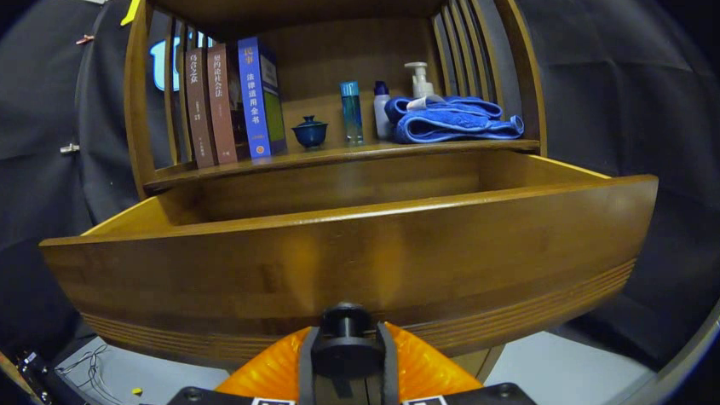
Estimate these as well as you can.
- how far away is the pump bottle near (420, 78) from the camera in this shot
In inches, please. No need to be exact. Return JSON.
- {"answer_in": 21}
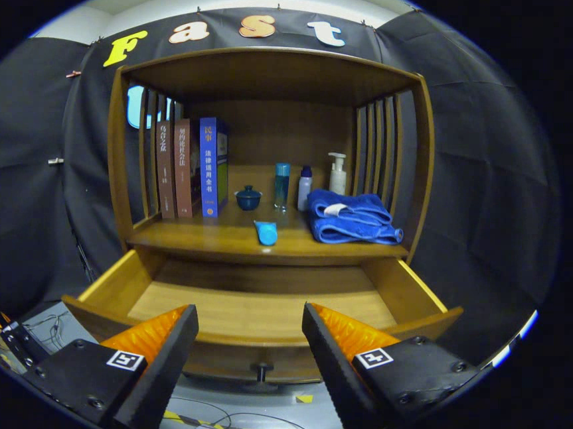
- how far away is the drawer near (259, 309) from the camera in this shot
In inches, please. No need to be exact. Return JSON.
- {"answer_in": 14}
